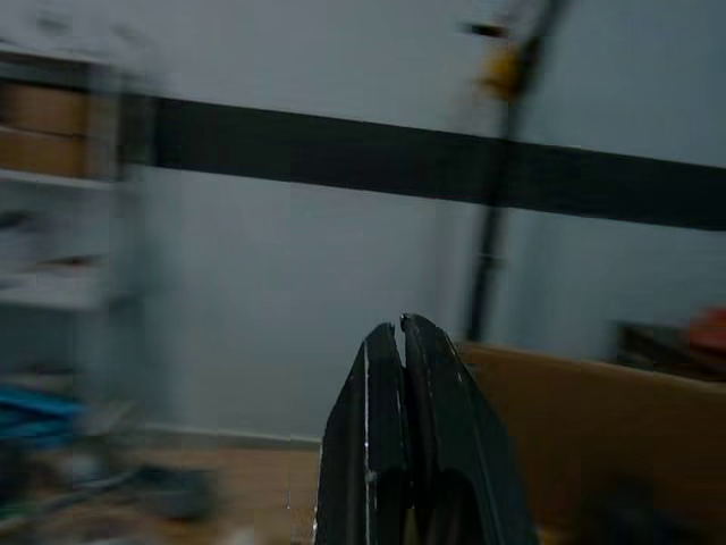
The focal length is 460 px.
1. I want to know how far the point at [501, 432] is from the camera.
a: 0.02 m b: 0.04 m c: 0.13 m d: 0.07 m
d: 0.07 m
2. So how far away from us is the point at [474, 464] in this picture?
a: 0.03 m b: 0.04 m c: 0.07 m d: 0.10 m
c: 0.07 m
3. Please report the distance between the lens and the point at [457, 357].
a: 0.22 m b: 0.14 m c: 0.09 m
c: 0.09 m
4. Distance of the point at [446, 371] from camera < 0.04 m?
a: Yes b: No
b: No
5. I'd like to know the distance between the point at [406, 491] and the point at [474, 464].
0.01 m.
